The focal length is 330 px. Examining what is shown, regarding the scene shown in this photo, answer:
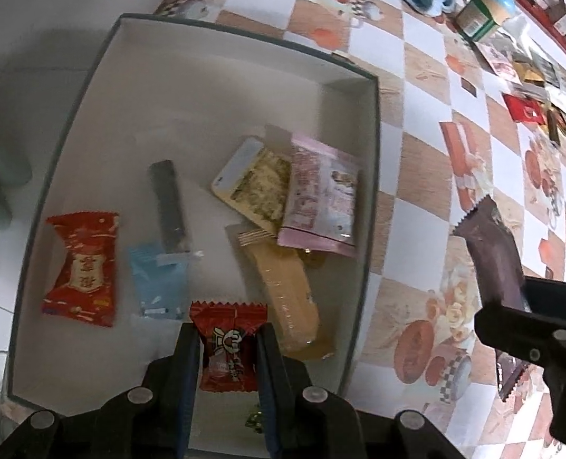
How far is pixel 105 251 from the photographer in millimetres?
181

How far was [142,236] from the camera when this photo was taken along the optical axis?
20.3 cm

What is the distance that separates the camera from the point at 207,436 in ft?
0.595

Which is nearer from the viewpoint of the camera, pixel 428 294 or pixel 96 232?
pixel 96 232

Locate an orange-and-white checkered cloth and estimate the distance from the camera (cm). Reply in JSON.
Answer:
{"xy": [418, 157], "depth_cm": 28.2}

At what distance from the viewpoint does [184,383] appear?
77 mm

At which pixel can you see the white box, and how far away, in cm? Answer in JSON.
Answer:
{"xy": [181, 51], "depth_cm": 23.7}

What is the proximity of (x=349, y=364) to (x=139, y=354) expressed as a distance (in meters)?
0.139

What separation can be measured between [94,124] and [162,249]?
4.58 inches

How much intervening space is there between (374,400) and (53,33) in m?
1.344

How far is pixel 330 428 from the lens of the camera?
0.063 meters

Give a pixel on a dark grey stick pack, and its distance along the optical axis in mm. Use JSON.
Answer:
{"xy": [170, 210], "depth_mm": 196}

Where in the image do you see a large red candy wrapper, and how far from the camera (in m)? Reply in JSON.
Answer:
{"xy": [83, 270], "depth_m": 0.167}

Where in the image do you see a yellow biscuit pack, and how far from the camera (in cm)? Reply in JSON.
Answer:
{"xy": [286, 299], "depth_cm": 20.7}

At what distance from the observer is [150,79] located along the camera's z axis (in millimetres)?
225

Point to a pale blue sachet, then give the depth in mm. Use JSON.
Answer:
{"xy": [160, 283], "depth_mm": 187}

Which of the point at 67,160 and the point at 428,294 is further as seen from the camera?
the point at 428,294

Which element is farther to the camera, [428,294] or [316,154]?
[428,294]

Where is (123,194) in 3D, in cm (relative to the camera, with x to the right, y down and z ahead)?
(-10.9, -2.6, 20.5)

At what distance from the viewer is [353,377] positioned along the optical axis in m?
0.228

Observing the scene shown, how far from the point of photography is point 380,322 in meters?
0.242

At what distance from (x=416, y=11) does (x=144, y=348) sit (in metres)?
0.495

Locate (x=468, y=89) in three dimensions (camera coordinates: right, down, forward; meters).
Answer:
(0.238, -0.174, 0.329)
